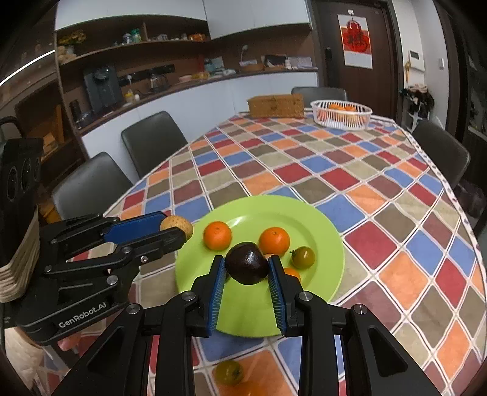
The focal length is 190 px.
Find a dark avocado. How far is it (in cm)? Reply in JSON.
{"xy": [247, 267], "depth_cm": 11.2}
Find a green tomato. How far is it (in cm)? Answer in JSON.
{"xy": [303, 256], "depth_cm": 20.5}
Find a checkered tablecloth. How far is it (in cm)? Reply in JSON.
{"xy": [304, 171], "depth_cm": 39.3}
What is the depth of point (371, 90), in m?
1.440
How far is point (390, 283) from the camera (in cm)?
17.3
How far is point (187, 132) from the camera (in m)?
1.270
